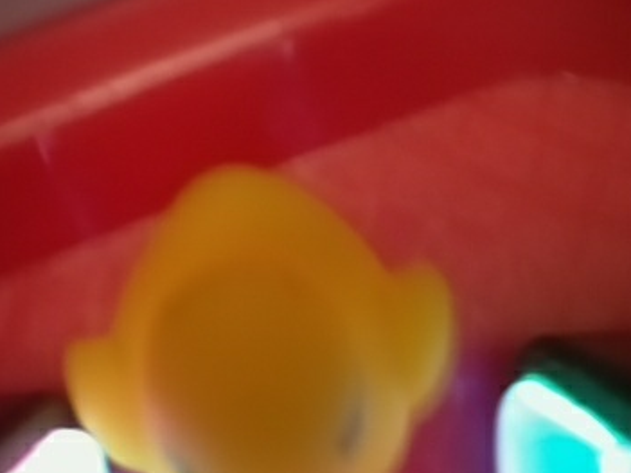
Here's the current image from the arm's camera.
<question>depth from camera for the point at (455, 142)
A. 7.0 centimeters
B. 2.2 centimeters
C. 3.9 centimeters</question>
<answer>A</answer>
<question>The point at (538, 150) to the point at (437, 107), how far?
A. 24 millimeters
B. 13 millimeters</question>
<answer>B</answer>
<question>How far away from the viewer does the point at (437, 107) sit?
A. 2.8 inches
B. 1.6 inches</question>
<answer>A</answer>
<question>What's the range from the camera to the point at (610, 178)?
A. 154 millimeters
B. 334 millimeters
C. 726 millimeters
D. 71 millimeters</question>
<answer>D</answer>
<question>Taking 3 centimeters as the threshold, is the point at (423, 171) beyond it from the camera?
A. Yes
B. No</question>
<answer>A</answer>
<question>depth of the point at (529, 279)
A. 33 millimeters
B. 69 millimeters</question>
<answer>B</answer>
